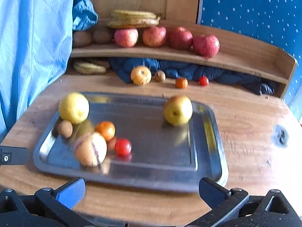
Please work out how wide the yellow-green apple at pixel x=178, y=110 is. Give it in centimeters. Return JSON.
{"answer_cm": 5.2}

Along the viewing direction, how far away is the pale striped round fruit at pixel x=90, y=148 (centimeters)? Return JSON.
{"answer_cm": 23.3}

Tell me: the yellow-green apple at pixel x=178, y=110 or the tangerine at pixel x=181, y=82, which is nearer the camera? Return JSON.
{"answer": "yellow-green apple"}

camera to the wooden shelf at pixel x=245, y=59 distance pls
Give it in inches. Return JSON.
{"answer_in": 16.8}

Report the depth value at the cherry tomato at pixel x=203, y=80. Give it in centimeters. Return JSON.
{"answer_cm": 41.8}

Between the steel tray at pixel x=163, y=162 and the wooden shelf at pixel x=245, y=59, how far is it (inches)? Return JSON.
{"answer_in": 16.6}

